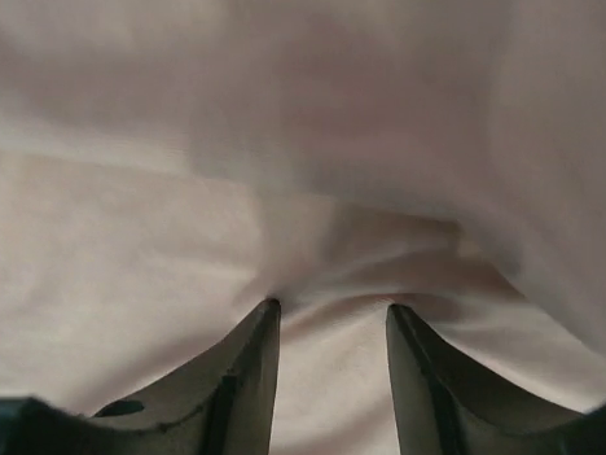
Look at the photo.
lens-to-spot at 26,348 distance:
219mm
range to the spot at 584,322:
117mm
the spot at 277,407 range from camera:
182mm
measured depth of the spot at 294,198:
138mm
